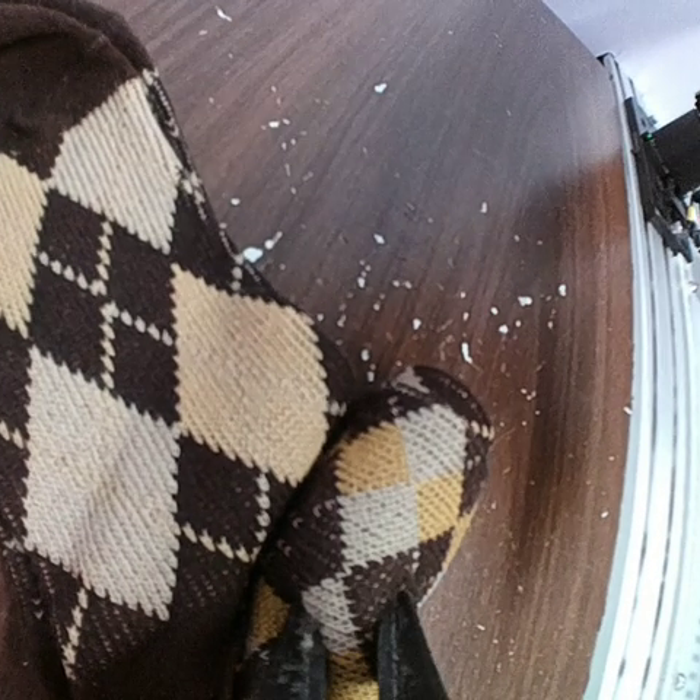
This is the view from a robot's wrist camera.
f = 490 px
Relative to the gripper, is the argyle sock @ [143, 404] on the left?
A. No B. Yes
B
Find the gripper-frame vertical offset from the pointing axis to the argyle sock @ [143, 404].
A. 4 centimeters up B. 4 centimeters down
A
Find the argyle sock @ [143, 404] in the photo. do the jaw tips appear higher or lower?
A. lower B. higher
A
